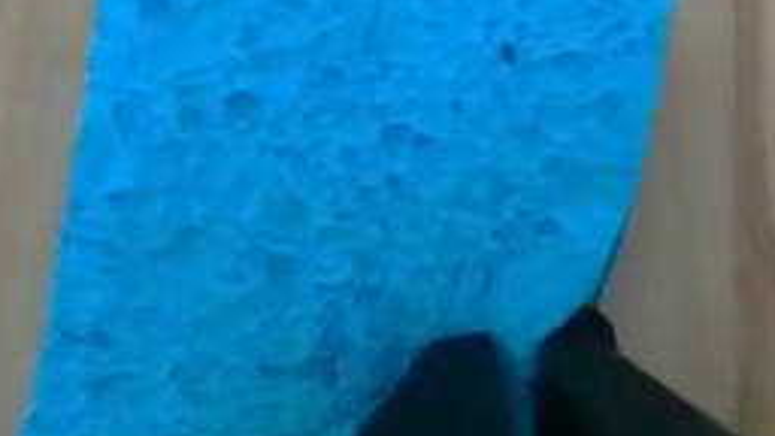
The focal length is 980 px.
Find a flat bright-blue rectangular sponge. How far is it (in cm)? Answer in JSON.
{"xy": [343, 234], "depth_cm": 9.4}
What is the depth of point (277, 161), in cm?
9.5
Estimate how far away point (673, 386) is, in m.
0.098
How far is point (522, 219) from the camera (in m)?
0.095
